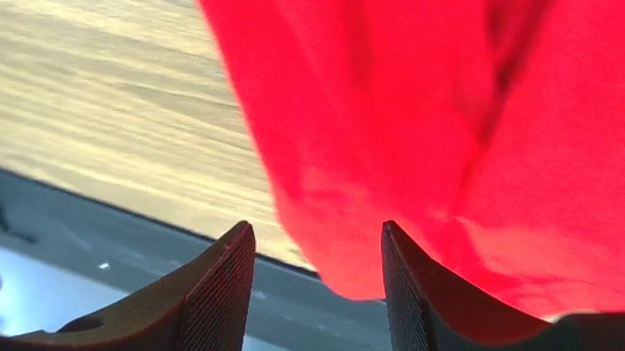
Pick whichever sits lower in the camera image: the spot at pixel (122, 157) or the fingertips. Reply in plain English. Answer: The fingertips are lower in the camera image.
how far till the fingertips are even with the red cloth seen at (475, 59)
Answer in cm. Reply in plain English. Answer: Measured along the approach axis, the fingertips are short of the red cloth by 4.1 centimetres.
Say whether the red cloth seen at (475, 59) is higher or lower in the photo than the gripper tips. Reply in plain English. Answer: In the photo, the red cloth seen at (475, 59) appears higher than the gripper tips.
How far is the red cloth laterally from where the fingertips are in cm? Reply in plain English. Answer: The left-right offset of the red cloth with respect to the end effector is 5.0 centimetres right.
